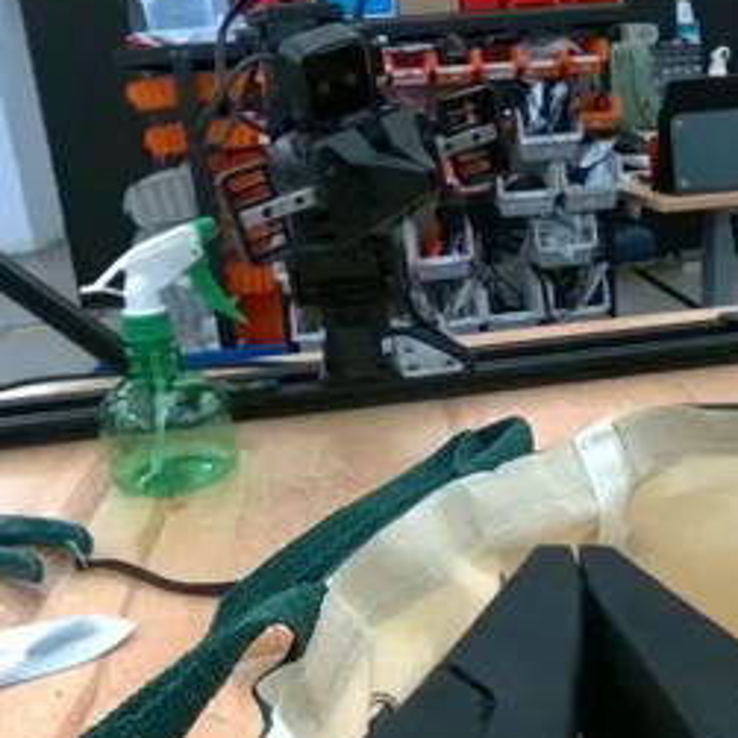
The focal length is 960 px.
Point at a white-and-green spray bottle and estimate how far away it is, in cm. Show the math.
Pixel: (166, 424)
Opposite edges: (153, 236), (186, 493)
Apparent size = √((186 - 153)² + (493 - 236)²) = 259 px
Physical size ≈ 16.4 cm
Distance = focal length × physical size / apparent size = 960 × 16.4 / 259 = 60.8 cm
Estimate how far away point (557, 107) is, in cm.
219.5
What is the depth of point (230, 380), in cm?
78.0
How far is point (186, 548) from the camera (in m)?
0.545
